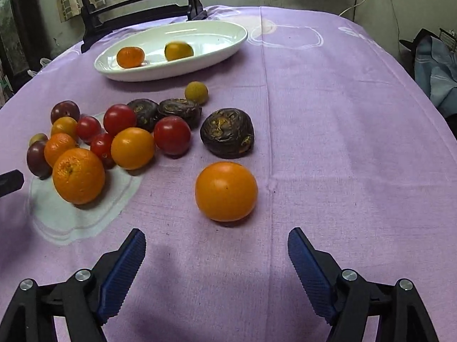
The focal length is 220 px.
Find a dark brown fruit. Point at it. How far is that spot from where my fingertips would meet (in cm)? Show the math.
Where the fingertips would meet: pixel (219, 233), depth ≈ 12.9 cm
Dark brown fruit: pixel (227, 132), depth ≈ 16.6 cm
Ahead = object depth - fingertip depth = 16.6 - 12.9 = 3.7 cm
Right of the fingertips ≈ 0.6 cm
Down from the fingertips ≈ -6.8 cm
Total distance = √(ahead² + right² + down²) = √(3.7² + 0.6² + (-6.8)²) = 7.8 cm
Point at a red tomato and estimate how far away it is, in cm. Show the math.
Location: (172, 132)
Edges: (172, 116), (172, 155)
Span in pixels = 155 - 116 = 39 px
Physical span ≈ 3.2 cm
Distance = focal length · physical span / span in pixels = 220 · 3.2 / 39 = 18.1 cm
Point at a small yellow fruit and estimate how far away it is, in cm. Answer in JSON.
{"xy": [177, 49], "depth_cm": 27.4}
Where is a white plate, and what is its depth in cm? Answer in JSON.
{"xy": [213, 39], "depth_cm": 35.0}
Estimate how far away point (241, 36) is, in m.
0.304
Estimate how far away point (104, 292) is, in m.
0.063
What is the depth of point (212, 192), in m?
0.124
